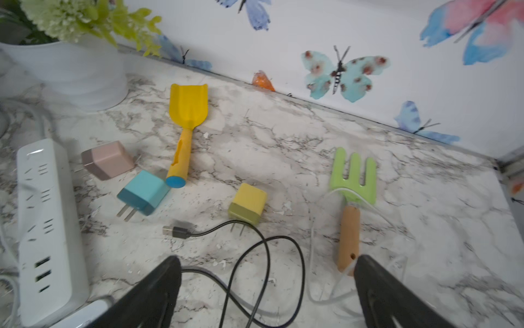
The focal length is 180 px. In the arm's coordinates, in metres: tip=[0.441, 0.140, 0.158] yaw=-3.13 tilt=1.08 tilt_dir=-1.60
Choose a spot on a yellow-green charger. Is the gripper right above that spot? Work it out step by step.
Yellow-green charger: at (247, 207)
Spot straight below the gripper: (253, 286)
Offset right in the picture ≈ -0.012 m
Offset up in the picture ≈ 0.079 m
Picture right, in the arm's axes = (cos(yaw), sin(yaw)) = (cos(-3.13), sin(-3.13)) = (-1.000, -0.012)
Picture up, in the arm's axes = (-sin(yaw), cos(yaw)) = (0.012, -1.000)
Move = offset right · picture right + offset up · picture up = -0.012 · (-1.000, -0.012) + 0.079 · (0.012, -1.000) = (0.013, -0.079) m
Target = tip + move = (0.441, 0.140) + (0.013, -0.079) = (0.454, 0.061) m
Length of the move = √(0.013² + (-0.079)²) = 0.080 m
Lined up (within 0.02 m)? 0.080 ≥ 0.02, so no
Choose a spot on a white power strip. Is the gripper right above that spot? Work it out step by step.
White power strip: at (48, 227)
Spot straight below the gripper: (253, 286)
Offset right in the picture ≈ -0.238 m
Offset up in the picture ≈ 0.048 m
Picture right, in the arm's axes = (cos(yaw), sin(yaw)) = (cos(-3.13), sin(-3.13)) = (-1.000, -0.012)
Picture up, in the arm's axes = (-sin(yaw), cos(yaw)) = (0.012, -1.000)
Move = offset right · picture right + offset up · picture up = -0.238 · (-1.000, -0.012) + 0.048 · (0.012, -1.000) = (0.239, -0.045) m
Target = tip + move = (0.441, 0.140) + (0.239, -0.045) = (0.680, 0.095) m
Length of the move = √(0.239² + (-0.045)²) = 0.243 m
Lined up (within 0.02 m)? 0.243 ≥ 0.02, so no
